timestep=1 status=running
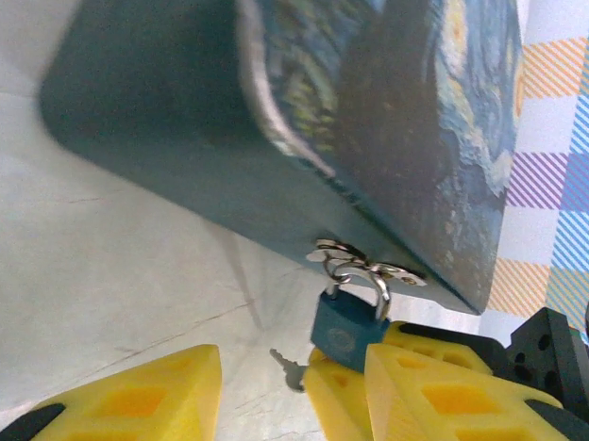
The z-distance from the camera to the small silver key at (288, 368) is 17.8 centimeters.
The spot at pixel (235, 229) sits 13.8 centimeters from the camera.
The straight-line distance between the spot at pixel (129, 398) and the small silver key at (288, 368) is 11.8 centimeters.
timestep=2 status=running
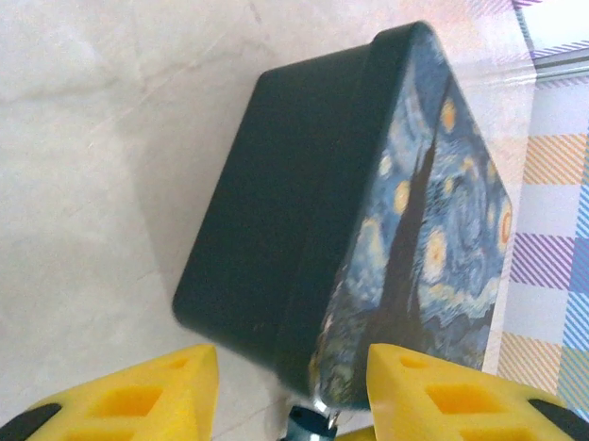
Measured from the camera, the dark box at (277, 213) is 12.7 centimeters away.
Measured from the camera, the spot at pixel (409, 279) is 13.1 centimeters away.
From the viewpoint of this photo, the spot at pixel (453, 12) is 33.6 centimeters away.
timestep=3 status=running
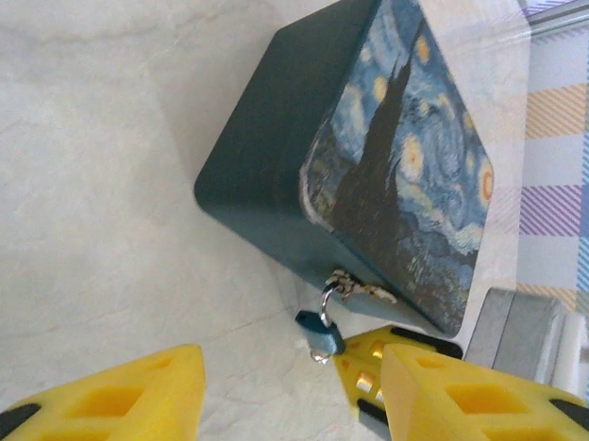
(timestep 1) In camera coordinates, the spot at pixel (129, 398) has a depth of 7.0 centimeters.
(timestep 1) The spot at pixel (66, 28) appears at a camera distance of 9.4 centimeters.
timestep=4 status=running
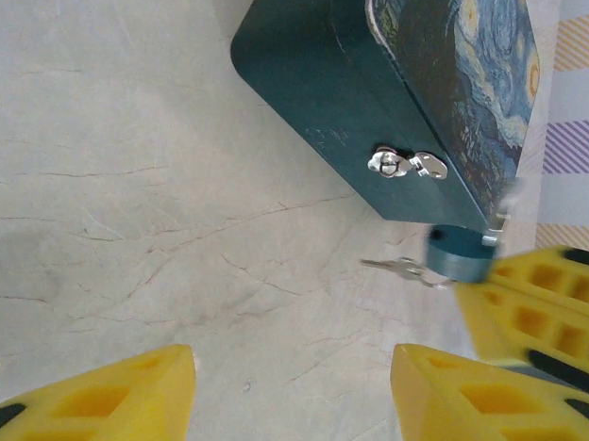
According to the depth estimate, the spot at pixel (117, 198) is 13.5 centimeters from the camera.
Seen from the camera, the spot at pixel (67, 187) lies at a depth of 12.3 centimeters.
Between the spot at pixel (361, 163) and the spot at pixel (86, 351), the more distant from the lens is the spot at pixel (361, 163).
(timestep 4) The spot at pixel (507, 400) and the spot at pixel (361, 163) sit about 14.6 centimeters from each other.
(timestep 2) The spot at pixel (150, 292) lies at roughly 13.8 centimeters from the camera.
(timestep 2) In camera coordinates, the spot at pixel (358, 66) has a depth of 13.2 centimeters.
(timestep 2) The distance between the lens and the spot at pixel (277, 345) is 10.3 centimeters.
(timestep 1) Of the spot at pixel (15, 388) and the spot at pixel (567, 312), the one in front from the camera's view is the spot at pixel (15, 388).
